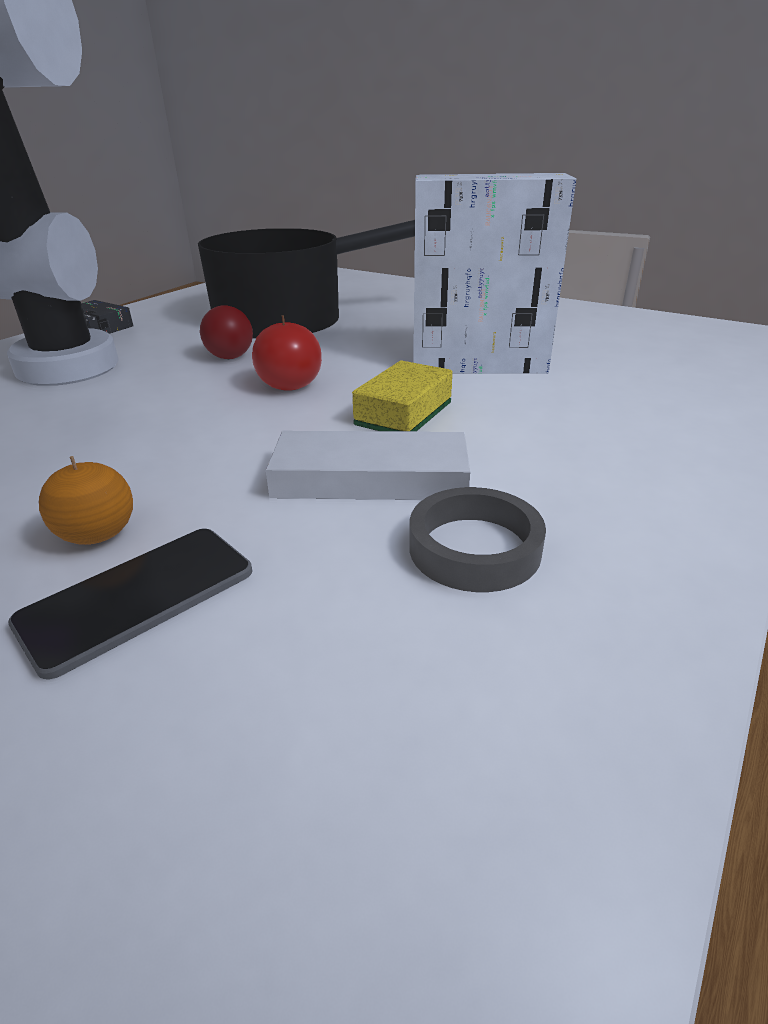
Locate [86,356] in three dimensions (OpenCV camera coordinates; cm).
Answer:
(-35.9, -18.8, 73.0)

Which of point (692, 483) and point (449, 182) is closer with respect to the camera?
point (692, 483)

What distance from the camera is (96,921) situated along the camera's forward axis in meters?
0.246

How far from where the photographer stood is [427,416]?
2.060 feet

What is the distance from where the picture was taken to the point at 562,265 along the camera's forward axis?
66.8 centimetres

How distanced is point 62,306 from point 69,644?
0.512 m

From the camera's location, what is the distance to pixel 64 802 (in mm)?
289

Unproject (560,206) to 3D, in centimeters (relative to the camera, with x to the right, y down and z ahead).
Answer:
(18.6, -32.2, 63.6)

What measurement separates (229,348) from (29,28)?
35.8 cm

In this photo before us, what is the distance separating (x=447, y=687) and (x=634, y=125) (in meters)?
3.545

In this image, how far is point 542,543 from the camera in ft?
1.369

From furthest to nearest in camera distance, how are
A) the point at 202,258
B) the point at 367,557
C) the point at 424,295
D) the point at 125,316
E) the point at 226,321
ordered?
the point at 125,316 > the point at 202,258 > the point at 226,321 > the point at 424,295 > the point at 367,557

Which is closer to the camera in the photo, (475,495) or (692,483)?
(475,495)

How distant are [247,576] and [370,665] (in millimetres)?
119

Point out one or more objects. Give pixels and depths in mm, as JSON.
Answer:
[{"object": "box", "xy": [489, 269], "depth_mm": 674}, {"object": "phone", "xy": [125, 601], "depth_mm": 395}]

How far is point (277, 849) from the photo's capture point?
26.9 cm

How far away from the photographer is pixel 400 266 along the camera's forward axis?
396.6cm

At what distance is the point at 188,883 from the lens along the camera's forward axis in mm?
258
